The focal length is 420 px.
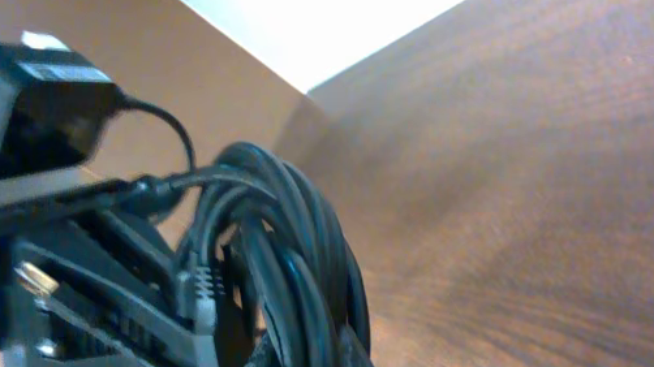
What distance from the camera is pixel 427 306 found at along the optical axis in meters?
0.312

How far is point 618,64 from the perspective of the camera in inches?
11.48

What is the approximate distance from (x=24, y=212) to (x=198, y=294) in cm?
7.8

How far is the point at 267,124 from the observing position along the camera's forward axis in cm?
99.6

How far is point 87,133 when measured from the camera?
17.4cm

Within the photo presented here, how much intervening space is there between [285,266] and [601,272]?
20.5 centimetres

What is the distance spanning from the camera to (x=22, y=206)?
0.524 feet

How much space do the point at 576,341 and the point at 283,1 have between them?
2.319 feet

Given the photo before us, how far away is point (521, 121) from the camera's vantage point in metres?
0.340

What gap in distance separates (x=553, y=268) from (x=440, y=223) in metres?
0.114

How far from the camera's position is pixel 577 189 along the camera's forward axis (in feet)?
0.860

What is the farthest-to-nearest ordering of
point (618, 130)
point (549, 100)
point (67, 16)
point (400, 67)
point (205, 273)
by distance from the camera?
1. point (67, 16)
2. point (400, 67)
3. point (549, 100)
4. point (618, 130)
5. point (205, 273)

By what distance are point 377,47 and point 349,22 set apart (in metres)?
0.065

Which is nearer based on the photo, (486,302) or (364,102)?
(486,302)

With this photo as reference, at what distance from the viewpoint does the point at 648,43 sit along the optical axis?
28.1 cm

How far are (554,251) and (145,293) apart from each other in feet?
0.738

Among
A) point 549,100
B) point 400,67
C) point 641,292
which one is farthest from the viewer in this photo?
point 400,67

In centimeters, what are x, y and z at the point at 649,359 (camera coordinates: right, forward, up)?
(14.2, 18.4, -7.8)

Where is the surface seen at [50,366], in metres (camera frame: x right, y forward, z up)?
(-0.107, 0.159, -0.071)

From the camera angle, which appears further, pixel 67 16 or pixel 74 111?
pixel 67 16

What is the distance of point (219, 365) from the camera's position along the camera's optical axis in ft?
0.447

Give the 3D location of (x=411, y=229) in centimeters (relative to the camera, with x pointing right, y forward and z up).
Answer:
(7.6, 38.2, -4.2)

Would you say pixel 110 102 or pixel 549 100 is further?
pixel 549 100
